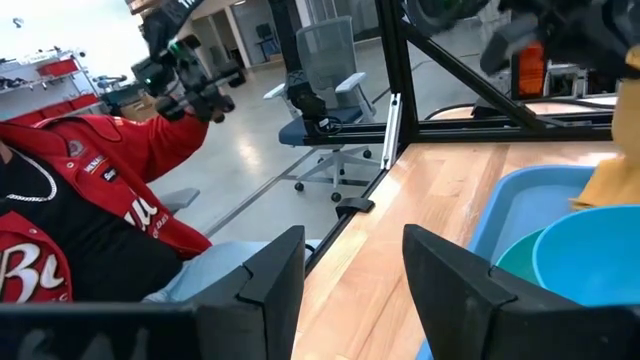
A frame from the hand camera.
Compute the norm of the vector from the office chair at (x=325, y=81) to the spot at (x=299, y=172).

~0.84 m.

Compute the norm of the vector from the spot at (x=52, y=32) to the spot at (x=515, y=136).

~5.92 m.

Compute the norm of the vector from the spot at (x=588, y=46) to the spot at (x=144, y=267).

~0.82 m.

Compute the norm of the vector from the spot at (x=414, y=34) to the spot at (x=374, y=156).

~1.90 m.

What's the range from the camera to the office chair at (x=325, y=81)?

~2.21 m.

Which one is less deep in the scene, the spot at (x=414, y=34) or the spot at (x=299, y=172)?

The spot at (x=414, y=34).

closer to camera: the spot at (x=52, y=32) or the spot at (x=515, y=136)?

The spot at (x=515, y=136).

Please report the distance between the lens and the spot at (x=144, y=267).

~0.70 m.

